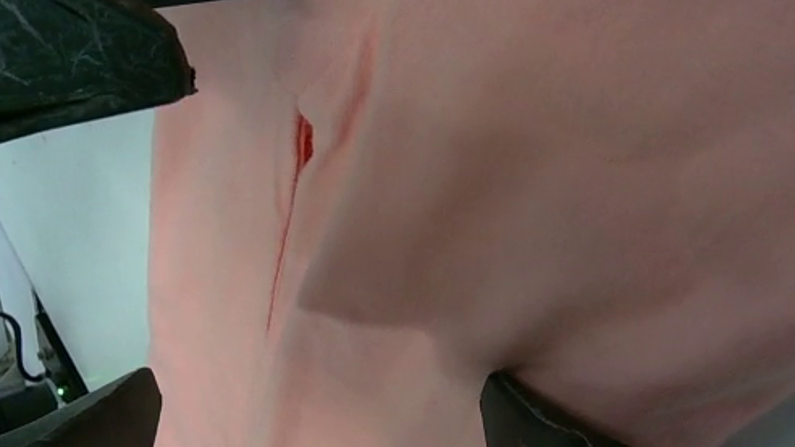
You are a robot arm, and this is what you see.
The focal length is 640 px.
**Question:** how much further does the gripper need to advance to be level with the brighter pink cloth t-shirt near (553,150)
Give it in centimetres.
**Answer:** ~1.3 centimetres

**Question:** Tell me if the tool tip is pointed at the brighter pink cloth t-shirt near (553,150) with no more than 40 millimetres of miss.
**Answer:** no

